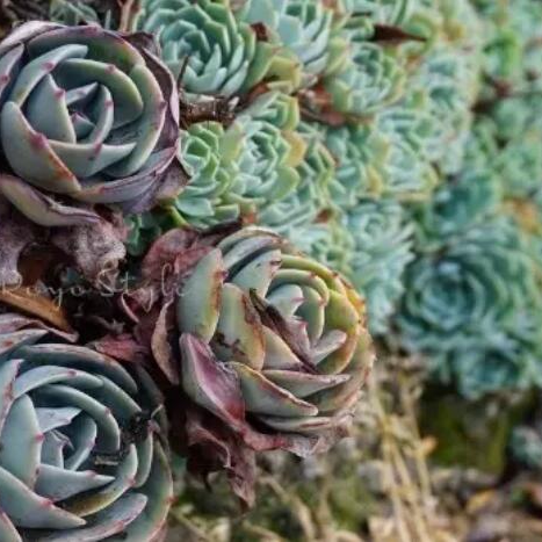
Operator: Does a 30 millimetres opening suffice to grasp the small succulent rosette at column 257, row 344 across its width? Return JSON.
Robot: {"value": false}
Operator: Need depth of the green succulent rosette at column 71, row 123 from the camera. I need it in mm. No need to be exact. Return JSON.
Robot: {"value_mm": 676}
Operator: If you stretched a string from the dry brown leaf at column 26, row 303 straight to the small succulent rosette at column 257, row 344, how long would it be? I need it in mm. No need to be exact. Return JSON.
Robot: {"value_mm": 101}
